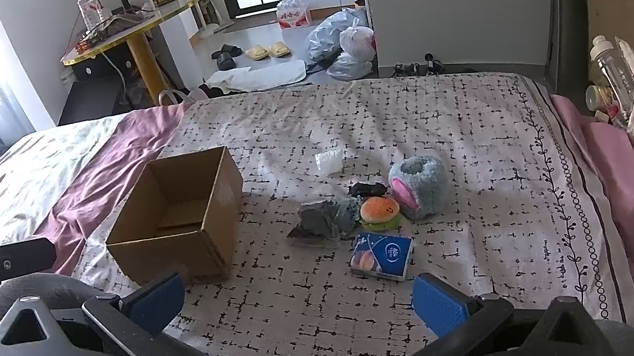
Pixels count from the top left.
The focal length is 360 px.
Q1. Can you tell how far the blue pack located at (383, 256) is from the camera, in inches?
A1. 16.1 in

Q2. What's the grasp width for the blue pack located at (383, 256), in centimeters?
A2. 6.9 cm

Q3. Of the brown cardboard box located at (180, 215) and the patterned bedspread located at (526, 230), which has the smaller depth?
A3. the patterned bedspread

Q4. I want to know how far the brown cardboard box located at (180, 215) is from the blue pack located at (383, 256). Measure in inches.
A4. 13.6 in

